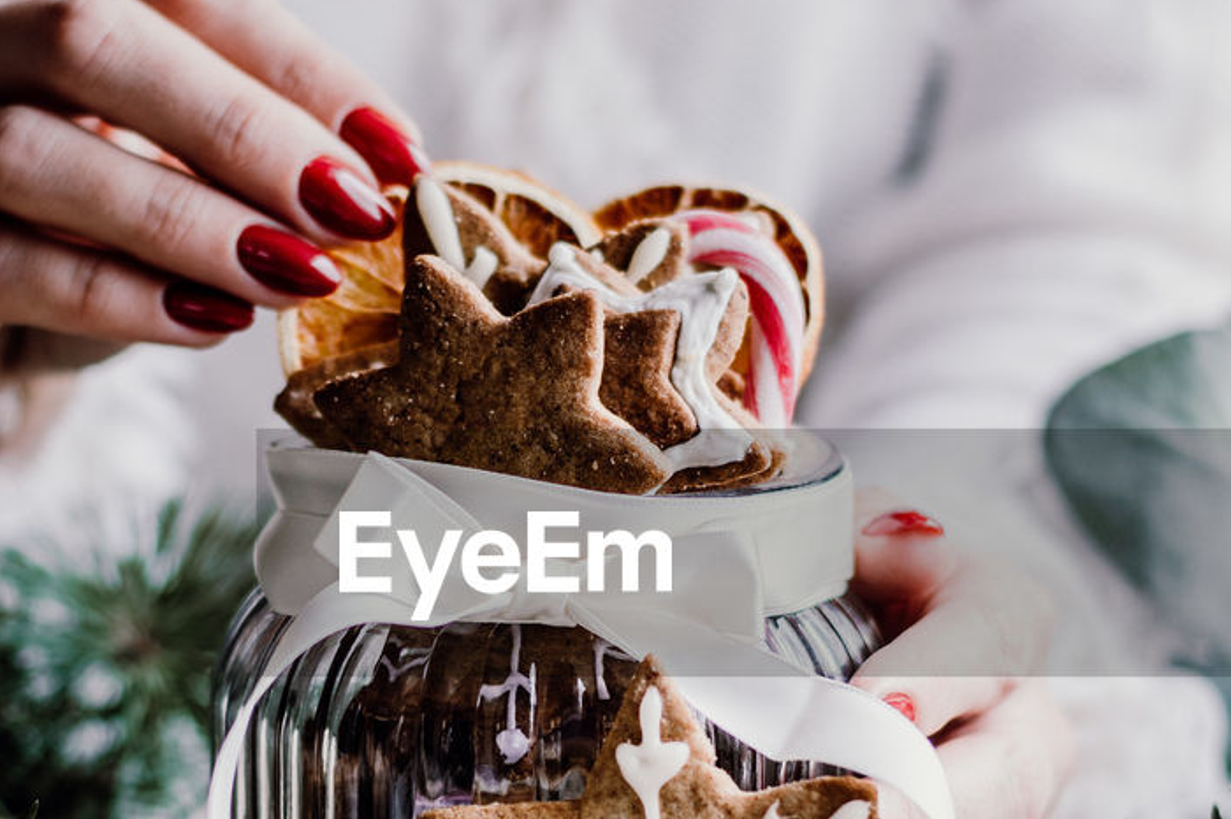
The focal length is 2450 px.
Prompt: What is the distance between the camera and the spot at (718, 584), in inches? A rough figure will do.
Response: 14 in

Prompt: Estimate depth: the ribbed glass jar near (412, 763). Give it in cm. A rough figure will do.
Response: 38 cm

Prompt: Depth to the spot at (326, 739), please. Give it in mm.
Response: 392 mm

